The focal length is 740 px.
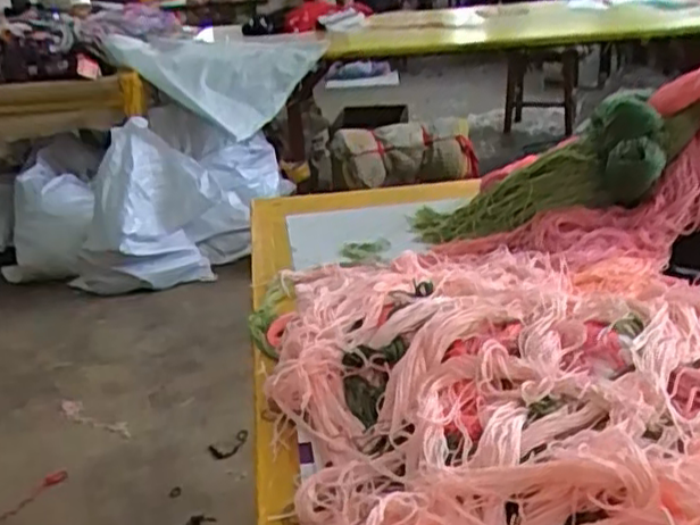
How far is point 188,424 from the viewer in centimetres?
172.4

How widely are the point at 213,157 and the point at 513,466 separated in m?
2.10

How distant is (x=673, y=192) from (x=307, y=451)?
514 mm

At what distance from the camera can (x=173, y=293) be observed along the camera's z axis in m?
2.40

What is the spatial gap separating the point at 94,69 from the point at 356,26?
39.81 inches

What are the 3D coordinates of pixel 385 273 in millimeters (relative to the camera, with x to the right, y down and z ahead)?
(33, 10, 683)

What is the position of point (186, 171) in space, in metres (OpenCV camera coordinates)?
(-0.484, -0.272, 2.199)

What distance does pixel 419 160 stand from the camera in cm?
218.0

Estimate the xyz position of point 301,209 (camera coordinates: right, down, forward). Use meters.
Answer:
(-0.068, -0.074, 1.041)

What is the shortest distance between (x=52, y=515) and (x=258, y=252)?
0.87m

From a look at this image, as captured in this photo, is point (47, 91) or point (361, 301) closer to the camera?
point (361, 301)

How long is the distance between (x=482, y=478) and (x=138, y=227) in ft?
6.14

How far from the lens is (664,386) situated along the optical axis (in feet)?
1.48

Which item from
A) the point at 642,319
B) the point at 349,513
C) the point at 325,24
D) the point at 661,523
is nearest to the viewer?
the point at 661,523

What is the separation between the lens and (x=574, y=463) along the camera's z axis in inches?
15.63

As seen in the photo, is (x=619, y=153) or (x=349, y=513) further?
(x=619, y=153)

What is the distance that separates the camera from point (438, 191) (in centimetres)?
105.9

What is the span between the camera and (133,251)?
2.20m

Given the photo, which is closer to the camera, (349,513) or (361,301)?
(349,513)

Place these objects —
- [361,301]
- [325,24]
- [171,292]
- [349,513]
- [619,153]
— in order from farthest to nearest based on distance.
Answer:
[325,24] → [171,292] → [619,153] → [361,301] → [349,513]

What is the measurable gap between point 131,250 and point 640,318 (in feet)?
6.09

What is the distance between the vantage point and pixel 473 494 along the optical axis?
41.7 centimetres

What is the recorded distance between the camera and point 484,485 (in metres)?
0.42
